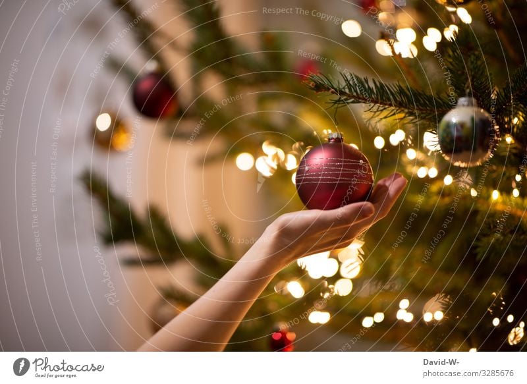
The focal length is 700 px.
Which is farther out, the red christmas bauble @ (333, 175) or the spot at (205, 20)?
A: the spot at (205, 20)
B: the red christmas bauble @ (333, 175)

A

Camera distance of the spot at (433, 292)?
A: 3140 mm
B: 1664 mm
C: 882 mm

C

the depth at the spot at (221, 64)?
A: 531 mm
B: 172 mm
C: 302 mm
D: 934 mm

D

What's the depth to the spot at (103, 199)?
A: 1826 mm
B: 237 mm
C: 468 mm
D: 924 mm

D

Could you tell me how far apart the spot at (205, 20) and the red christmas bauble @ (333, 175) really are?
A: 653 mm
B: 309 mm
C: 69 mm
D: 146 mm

B

